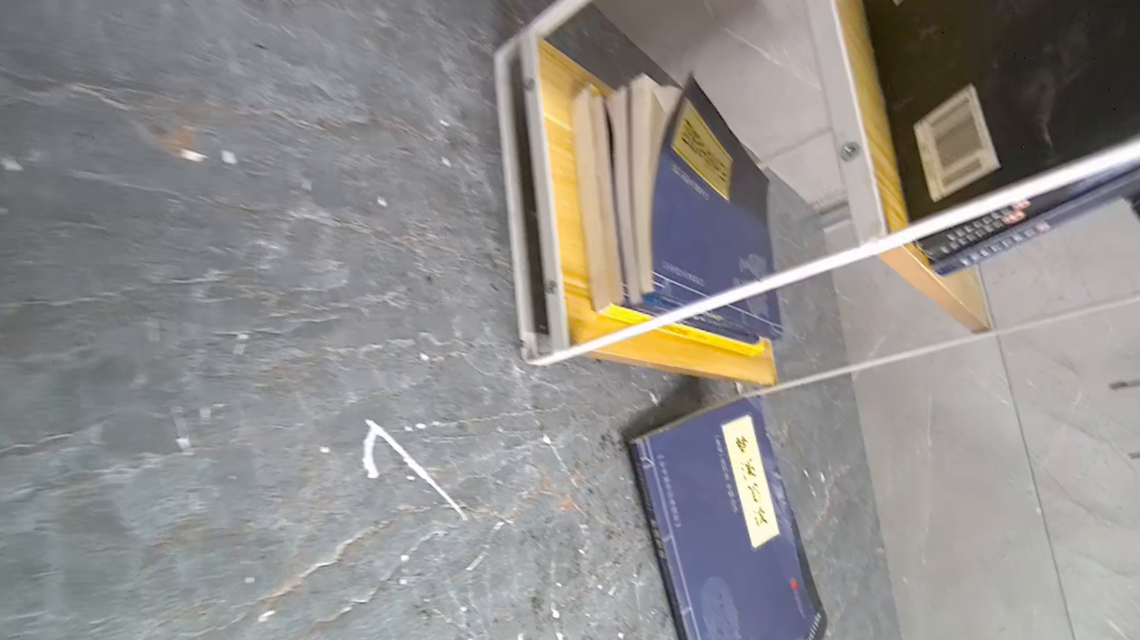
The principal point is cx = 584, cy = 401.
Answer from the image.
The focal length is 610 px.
[request] Estimate the camera-relative 3D coordinates of the yellow title label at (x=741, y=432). Units: cm. Axes: x right, y down, z forward.
[reply] (12.4, 3.9, 48.6)
[request] camera frame is x right, y down, z forward. where is the barcode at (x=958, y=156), in cm?
[reply] (16.8, -9.4, 27.5)
